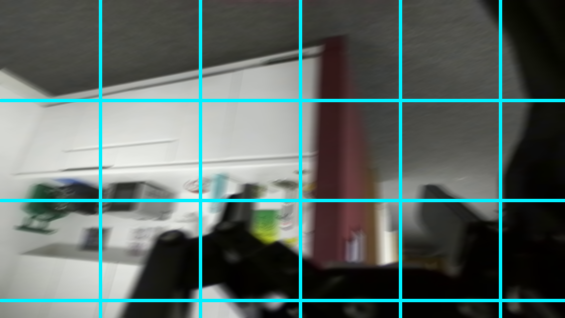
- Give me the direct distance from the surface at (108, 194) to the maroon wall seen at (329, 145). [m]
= 1.94
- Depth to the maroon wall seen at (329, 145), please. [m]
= 1.73
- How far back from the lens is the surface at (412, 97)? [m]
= 2.60
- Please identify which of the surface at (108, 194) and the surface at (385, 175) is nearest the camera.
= surface at (108, 194)
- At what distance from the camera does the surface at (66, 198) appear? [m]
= 2.79
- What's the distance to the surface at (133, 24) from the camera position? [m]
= 2.10
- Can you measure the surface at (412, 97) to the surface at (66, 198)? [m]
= 3.24
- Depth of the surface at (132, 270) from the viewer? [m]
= 2.28
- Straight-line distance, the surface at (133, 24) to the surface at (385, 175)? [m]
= 3.68
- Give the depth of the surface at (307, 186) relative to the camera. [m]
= 2.17
